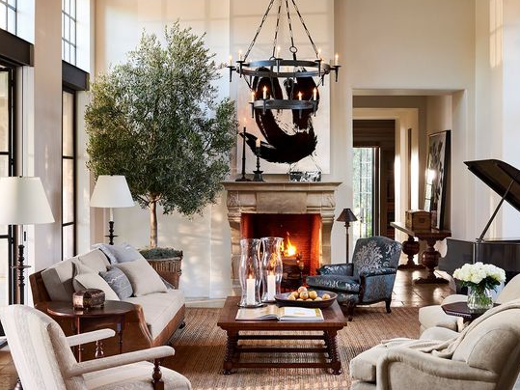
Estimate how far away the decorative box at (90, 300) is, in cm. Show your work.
Edges: (72, 300), (105, 298)
Actual size: about 22.3 cm
Size in the image = sqrt((105 - 72)^2 + (300 - 298)^2) = 33 px
Focal length: about 720 px
Distance = focal length * actual size / size in the image = 720 * 22.3 / 33 = 486.5 cm
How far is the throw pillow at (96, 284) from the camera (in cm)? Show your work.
Edges: (73, 283), (119, 298)
Actual size: about 35.8 cm
Size in the image = sqrt((119 - 73)^2 + (298 - 283)^2) = 48 px
Distance = focal length * actual size / size in the image = 720 * 35.8 / 48 = 537.0 cm
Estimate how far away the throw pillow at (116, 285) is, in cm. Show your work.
Edges: (108, 269), (130, 297)
Actual size: about 30.1 cm
Size in the image = sqrt((130 - 108)^2 + (297 - 269)^2) = 36 px
Distance = focal length * actual size / size in the image = 720 * 30.1 / 36 = 602.0 cm
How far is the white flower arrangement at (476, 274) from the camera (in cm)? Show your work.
Edges: (453, 272), (506, 277)
Actual size: about 37.0 cm
Size in the image = sqrt((506 - 453)^2 + (277 - 272)^2) = 53 px
Distance = focal length * actual size / size in the image = 720 * 37.0 / 53 = 502.6 cm
